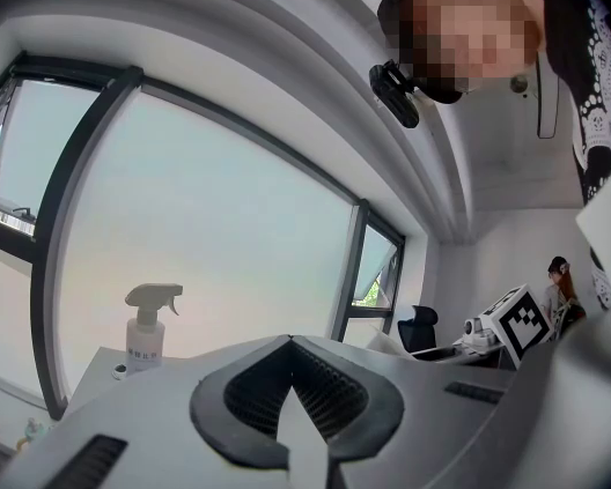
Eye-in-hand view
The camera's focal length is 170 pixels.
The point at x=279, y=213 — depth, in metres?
Close to 0.972 m.
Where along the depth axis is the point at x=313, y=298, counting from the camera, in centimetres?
Estimated at 111.4 cm.
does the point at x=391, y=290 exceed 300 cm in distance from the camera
no
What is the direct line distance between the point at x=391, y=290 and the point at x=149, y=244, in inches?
Straight line: 79.4 in.
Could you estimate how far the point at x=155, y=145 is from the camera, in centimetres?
That's 56.9 cm.
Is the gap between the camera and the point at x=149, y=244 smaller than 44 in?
yes
